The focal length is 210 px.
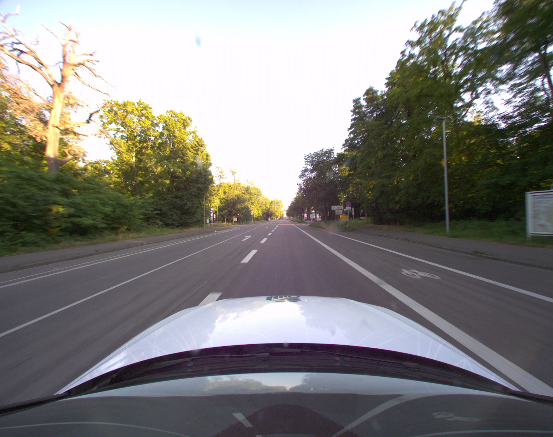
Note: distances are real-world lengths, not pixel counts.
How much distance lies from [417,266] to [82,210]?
2353 cm

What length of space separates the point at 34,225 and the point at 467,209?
34.6m

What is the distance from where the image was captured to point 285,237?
1704 centimetres

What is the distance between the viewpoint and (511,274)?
19.0 feet

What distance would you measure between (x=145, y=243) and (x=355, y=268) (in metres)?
17.0

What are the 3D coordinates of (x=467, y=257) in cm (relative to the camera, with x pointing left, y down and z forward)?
(-780, 163, 863)

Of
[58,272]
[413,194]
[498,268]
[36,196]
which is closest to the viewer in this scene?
[498,268]

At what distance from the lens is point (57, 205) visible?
14469mm

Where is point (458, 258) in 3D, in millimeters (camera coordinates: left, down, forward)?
(-6962, 1608, 8090)

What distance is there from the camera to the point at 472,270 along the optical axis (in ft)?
20.3

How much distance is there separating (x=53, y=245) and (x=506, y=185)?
2966 cm

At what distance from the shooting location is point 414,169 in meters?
18.0

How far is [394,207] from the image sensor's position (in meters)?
24.0

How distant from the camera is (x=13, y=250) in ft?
38.6

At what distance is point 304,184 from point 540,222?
23.4 m

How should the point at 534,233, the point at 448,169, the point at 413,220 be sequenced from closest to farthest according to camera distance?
1. the point at 534,233
2. the point at 448,169
3. the point at 413,220

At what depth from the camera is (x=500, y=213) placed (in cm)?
1852

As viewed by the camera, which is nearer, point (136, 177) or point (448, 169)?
point (448, 169)

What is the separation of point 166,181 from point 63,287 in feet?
90.0

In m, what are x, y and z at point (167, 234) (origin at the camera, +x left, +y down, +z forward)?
(14.22, 2.19, 26.06)

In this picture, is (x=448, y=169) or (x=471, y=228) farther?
(x=448, y=169)

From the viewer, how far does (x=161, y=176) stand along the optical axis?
29705 mm
